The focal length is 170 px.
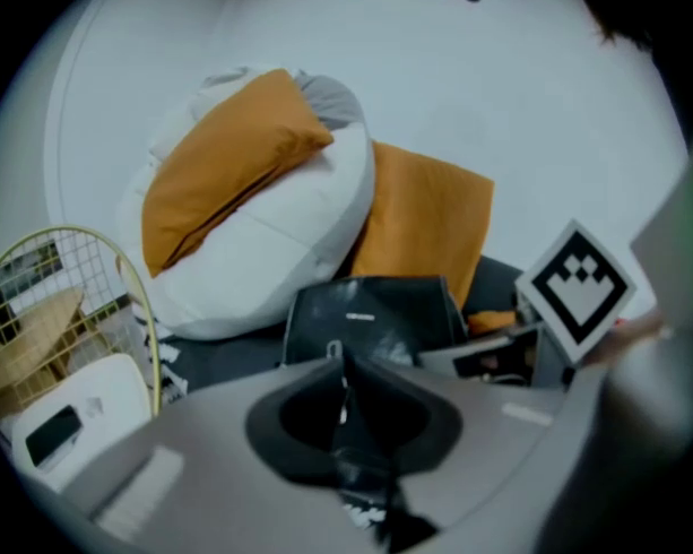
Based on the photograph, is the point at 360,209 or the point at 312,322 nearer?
the point at 312,322

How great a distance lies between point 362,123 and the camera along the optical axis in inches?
11.01

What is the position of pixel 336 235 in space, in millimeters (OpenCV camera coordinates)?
(-18, -71, 289)

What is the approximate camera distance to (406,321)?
0.597 feet

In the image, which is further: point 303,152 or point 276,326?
point 276,326

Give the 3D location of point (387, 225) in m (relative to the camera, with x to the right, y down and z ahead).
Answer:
(0.095, -0.120, 0.381)

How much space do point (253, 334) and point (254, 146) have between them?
0.390 metres

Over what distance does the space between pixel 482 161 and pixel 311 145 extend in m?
0.539

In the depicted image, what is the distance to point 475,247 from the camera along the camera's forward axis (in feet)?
1.273

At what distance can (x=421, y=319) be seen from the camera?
18.2 cm

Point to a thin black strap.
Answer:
[344, 409]

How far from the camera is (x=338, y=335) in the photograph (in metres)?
0.187

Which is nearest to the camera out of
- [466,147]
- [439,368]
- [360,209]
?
[439,368]

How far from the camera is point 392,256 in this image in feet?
1.279

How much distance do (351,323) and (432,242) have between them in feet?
1.016

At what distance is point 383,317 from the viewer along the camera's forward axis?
180mm

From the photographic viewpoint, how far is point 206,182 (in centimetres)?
21.5

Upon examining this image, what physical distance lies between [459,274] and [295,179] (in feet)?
1.428
